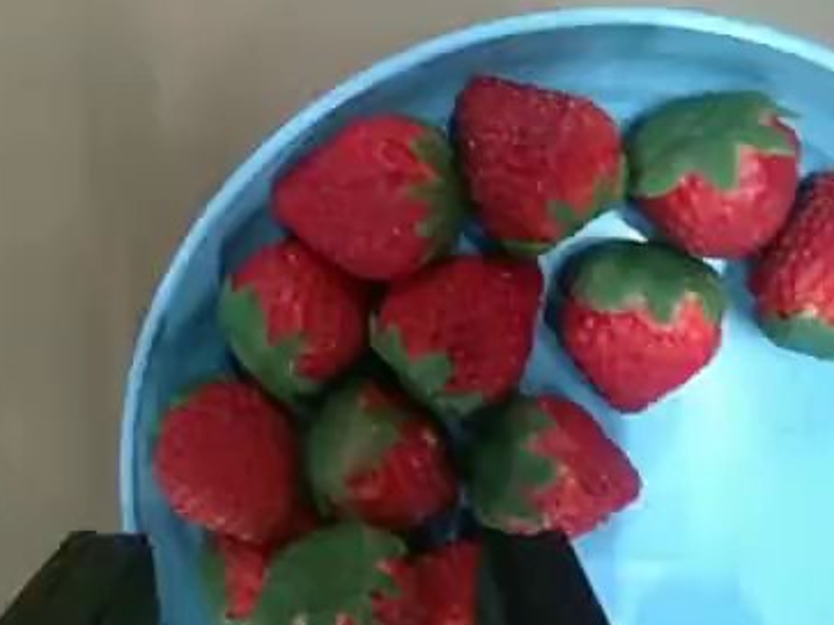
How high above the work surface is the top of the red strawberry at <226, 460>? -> approx. 3.6 centimetres
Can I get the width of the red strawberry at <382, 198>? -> approx. 3.2 centimetres
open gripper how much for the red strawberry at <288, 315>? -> approx. 2.8 centimetres
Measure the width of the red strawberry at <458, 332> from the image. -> approx. 3.1 centimetres
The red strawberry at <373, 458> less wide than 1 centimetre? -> no
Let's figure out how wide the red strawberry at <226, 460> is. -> approx. 2.8 centimetres
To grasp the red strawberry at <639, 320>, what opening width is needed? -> approx. 3.0 centimetres
